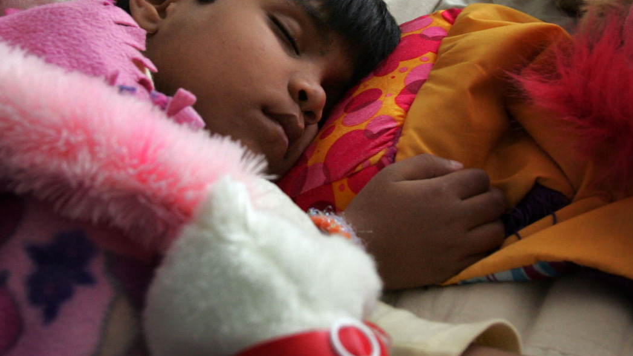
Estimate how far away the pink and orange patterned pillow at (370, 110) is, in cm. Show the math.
Opposite edges: (460, 10), (297, 204)
Physical span ≈ 27.0 cm
Span in pixels = sqrt((460 - 297)^2 + (204 - 10)^2) = 253 px
Focal length ≈ 840 px
Depth = focal length * physical span / span in pixels = 840 * 27.0 / 253 = 89.6 cm
